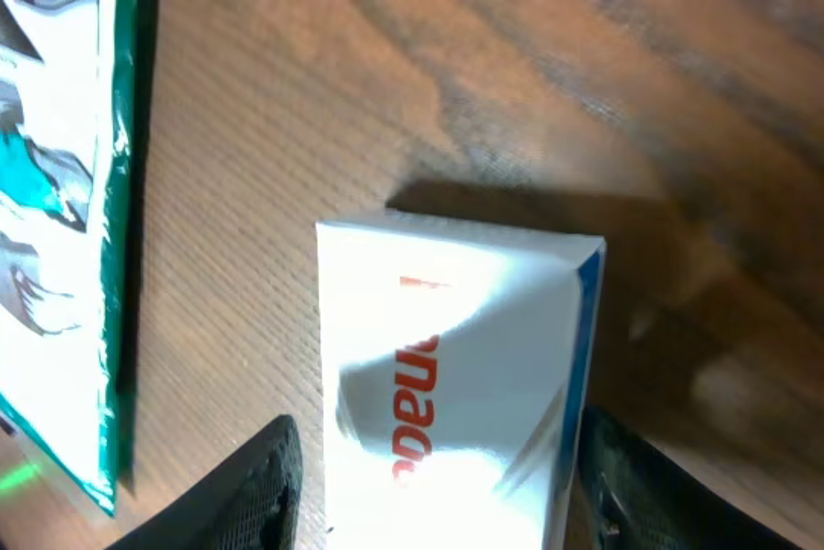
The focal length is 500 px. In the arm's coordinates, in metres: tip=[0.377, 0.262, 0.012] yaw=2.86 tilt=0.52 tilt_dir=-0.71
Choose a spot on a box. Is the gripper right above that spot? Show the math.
Box: pixel (458, 303)
Going straight down, the gripper lands at: (427, 454)
Error right in the image ≈ 0.007 m
Error up in the image ≈ 0.032 m
Image right, in the arm's axes = (cos(yaw), sin(yaw)) = (cos(2.86), sin(2.86)) = (-0.961, 0.278)
Image up, in the arm's axes = (-sin(yaw), cos(yaw)) = (-0.278, -0.961)
Move = error right × image right + error up × image up = 0.007 × (-0.961, 0.278) + 0.032 × (-0.278, -0.961) = (-0.016, -0.029) m
Goal = tip + move = (0.377, 0.262) + (-0.016, -0.029) = (0.361, 0.233) m
Distance to move = √((-0.016)² + (-0.029)²) = 0.033 m
Lined up (within 0.02 m)? 0.033 ≥ 0.02, so no
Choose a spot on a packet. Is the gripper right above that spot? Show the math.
Packet: pixel (41, 52)
Going straight down, the gripper lands at: (427, 454)
Error right in the image ≈ -0.126 m
Error up in the image ≈ 0.084 m
Image right, in the arm's axes = (cos(yaw), sin(yaw)) = (cos(2.86), sin(2.86)) = (-0.961, 0.278)
Image up, in the arm's axes = (-sin(yaw), cos(yaw)) = (-0.278, -0.961)
Move = error right × image right + error up × image up = -0.126 × (-0.961, 0.278) + 0.084 × (-0.278, -0.961) = (0.098, -0.116) m
Goal = tip + move = (0.377, 0.262) + (0.098, -0.116) = (0.475, 0.146) m
Distance to move = √(0.098² + (-0.116)²) = 0.152 m
Lined up (within 0.02 m)? 0.152 ≥ 0.02, so no
